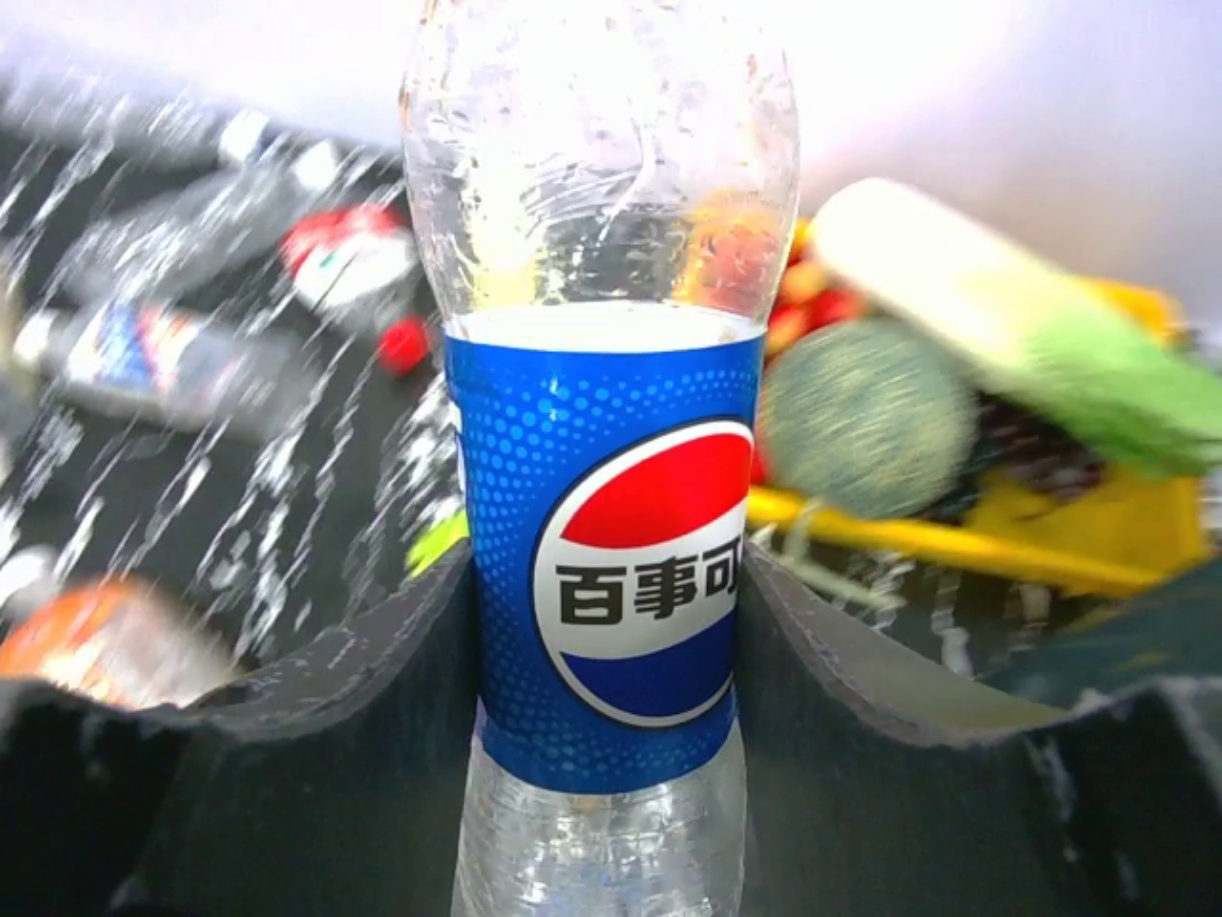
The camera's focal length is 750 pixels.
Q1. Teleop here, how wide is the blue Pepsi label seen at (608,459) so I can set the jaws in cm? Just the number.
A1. 4.4

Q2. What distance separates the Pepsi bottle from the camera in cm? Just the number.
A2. 10.0

